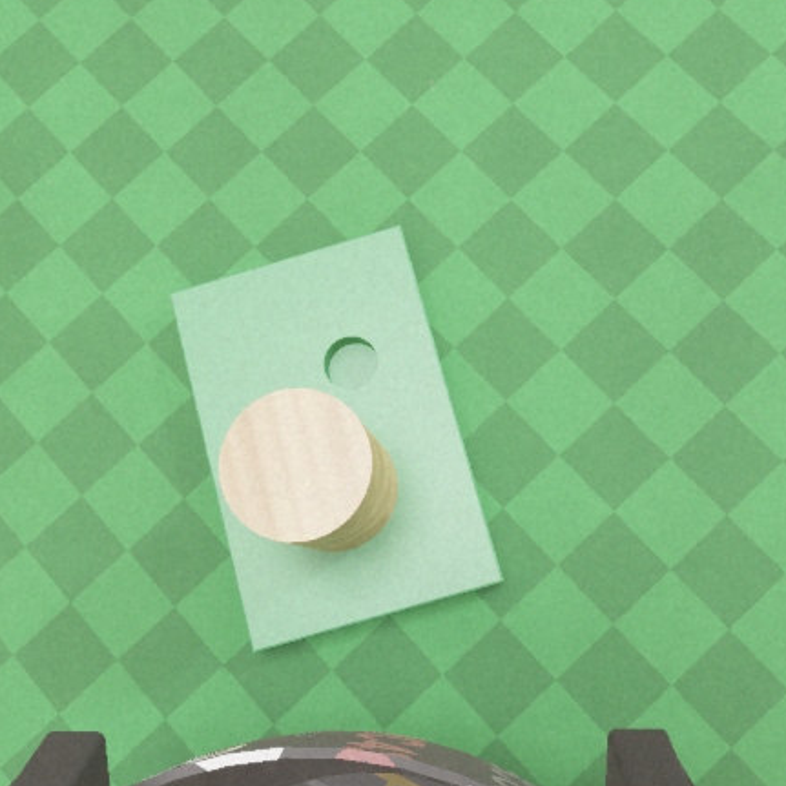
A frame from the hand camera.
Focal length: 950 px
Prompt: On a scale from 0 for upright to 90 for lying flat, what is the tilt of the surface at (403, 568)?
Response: 90 deg

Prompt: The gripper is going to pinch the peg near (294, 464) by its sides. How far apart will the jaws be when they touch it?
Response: 1.2 in

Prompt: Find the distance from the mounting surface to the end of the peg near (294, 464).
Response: 1.6 in

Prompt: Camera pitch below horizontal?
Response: 76 deg

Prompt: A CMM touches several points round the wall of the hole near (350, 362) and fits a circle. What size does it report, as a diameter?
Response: 0.5 in

